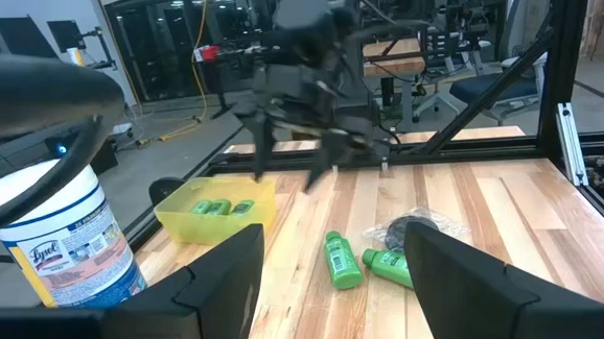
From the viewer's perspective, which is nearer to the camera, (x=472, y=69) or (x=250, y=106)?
(x=250, y=106)

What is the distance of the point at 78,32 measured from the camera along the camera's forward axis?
4.090 m

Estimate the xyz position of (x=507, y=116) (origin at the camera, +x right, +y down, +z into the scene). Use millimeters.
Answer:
(1409, -366, 2291)

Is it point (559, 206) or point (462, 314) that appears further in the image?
point (559, 206)

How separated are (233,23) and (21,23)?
228.0cm

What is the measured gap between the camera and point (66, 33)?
3.897 metres

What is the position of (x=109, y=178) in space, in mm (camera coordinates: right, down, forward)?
(-1904, 93, 3354)

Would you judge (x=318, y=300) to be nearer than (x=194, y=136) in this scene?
Yes

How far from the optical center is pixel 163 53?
4.873m

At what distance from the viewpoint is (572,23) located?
550mm

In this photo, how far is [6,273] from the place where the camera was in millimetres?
2111

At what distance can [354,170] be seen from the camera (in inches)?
29.36

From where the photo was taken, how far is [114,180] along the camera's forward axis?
3.273 meters

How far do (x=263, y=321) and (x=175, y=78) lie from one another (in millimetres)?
5180

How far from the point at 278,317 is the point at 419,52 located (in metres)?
1.998

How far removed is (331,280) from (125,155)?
4.083 metres

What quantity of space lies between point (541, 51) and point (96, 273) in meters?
0.758

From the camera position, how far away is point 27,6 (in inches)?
161.86

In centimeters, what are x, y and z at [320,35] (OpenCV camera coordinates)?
(2.1, -15.0, 38.0)

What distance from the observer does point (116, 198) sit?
2880 millimetres

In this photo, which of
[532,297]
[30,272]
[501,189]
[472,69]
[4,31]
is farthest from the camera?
[4,31]

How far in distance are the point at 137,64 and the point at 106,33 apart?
0.527 metres

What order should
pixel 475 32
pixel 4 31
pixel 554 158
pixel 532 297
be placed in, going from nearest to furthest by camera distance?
pixel 532 297 → pixel 554 158 → pixel 475 32 → pixel 4 31
